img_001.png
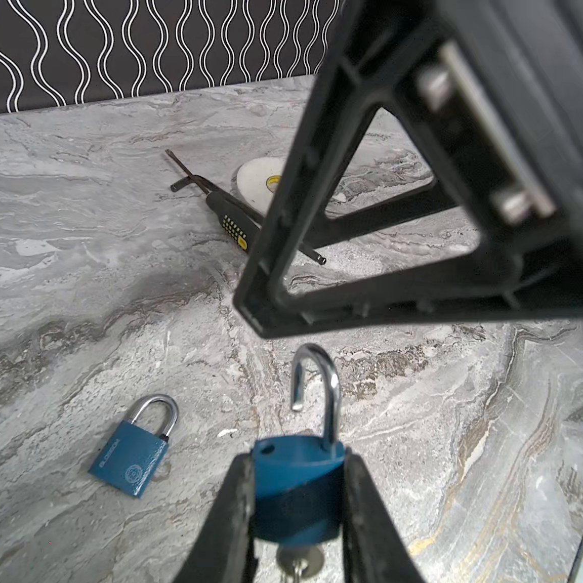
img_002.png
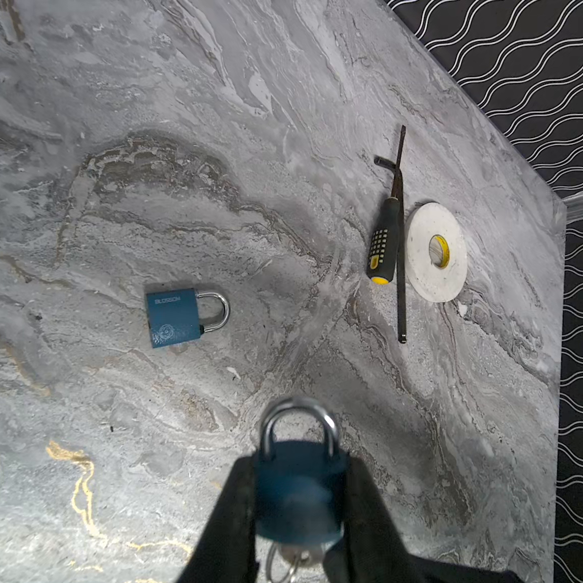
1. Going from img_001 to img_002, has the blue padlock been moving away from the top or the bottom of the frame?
the bottom
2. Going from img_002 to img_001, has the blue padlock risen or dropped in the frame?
dropped
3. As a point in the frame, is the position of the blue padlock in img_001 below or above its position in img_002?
below
